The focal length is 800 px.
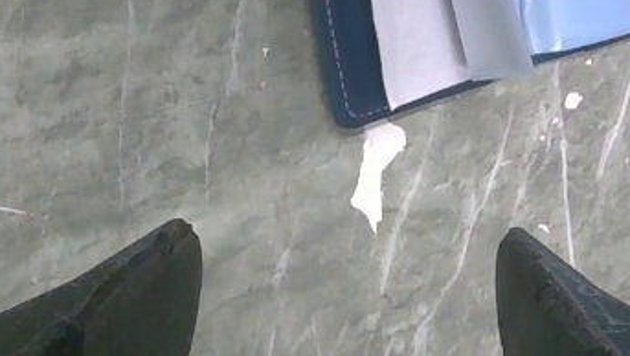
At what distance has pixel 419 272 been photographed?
0.26m

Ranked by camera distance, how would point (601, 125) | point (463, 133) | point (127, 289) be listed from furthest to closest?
point (601, 125) > point (463, 133) > point (127, 289)

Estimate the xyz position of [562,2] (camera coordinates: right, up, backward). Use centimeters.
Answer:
(8.1, 5.7, -24.9)

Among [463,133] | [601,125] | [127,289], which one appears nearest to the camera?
[127,289]

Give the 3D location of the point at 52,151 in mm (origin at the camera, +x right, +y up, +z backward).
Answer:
(-65, 7, -202)

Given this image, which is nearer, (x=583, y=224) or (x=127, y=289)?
(x=127, y=289)

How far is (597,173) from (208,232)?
0.492ft

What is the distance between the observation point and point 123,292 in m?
0.11

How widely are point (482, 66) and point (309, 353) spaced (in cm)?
10.1

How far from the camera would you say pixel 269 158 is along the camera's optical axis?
0.23 meters

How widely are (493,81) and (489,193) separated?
0.04m

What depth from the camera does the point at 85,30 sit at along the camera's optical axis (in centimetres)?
20.0

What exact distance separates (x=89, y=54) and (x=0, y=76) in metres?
0.02

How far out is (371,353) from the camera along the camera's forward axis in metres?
0.26

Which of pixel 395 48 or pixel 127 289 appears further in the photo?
pixel 395 48

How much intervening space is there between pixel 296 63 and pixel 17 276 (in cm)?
9.2

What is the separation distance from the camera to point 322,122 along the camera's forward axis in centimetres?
23.4

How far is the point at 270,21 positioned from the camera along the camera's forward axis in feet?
0.73

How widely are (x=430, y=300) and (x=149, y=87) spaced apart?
0.382 feet

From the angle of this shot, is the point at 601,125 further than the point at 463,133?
Yes

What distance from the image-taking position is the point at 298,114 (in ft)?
0.76

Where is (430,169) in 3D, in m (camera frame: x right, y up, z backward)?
(0.038, 0.003, -0.254)

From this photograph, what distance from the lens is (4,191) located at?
0.20 meters
